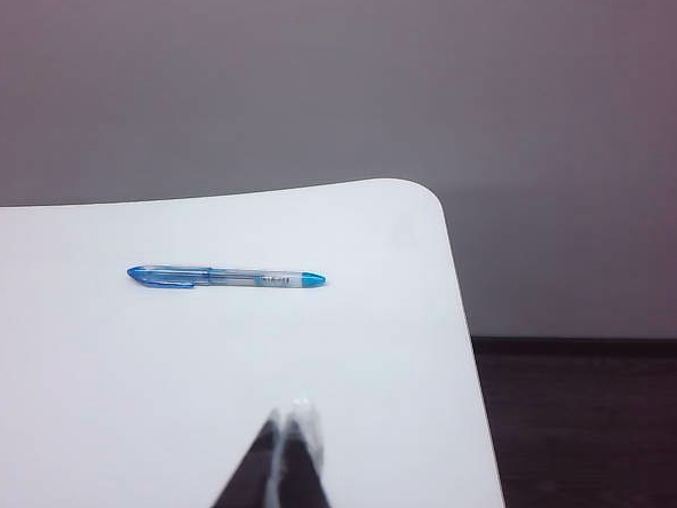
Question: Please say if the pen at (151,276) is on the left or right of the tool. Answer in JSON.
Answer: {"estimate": "left"}

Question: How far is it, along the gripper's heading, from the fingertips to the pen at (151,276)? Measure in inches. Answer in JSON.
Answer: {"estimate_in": 10.3}

